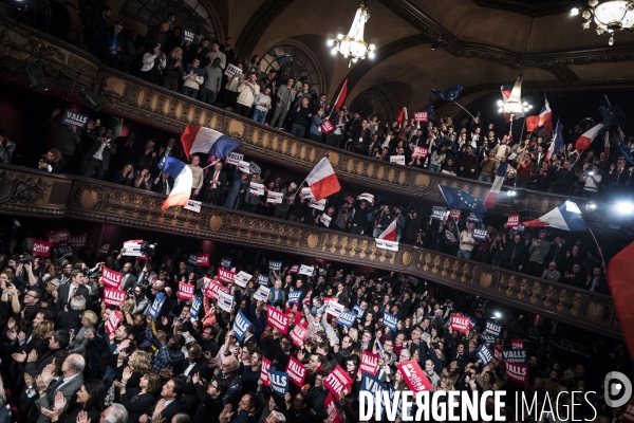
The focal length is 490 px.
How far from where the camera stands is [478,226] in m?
16.8

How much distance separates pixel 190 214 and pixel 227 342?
6427 mm

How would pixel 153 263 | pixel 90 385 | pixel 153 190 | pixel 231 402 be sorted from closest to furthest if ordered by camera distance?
pixel 90 385
pixel 231 402
pixel 153 190
pixel 153 263

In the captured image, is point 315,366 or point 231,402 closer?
point 231,402

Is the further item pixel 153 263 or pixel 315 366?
pixel 153 263

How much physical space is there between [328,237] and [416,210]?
5393 millimetres

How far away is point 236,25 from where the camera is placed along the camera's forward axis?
53.0 ft

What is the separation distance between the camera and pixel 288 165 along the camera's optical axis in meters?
16.0

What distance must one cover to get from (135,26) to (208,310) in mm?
9254

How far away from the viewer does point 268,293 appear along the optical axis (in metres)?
10.6

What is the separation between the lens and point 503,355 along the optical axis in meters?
10.0

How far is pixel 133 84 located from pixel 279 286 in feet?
20.5

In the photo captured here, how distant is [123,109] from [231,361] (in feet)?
26.3

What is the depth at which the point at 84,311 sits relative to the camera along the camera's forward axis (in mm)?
6969

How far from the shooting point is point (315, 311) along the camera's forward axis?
12047 mm

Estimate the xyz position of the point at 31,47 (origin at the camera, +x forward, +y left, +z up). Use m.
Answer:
(9.31, 5.42, 3.11)

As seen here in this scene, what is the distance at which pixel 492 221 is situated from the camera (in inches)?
770

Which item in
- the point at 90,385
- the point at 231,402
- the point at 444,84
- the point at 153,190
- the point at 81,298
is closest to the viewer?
the point at 90,385

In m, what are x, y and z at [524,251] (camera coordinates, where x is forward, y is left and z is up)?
(15.58, -6.58, -1.26)

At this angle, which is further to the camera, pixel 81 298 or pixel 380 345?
pixel 380 345

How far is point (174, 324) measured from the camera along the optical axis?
825 centimetres

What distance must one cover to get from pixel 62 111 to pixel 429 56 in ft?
45.0

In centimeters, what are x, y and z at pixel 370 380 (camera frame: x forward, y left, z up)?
(691, -75, -237)
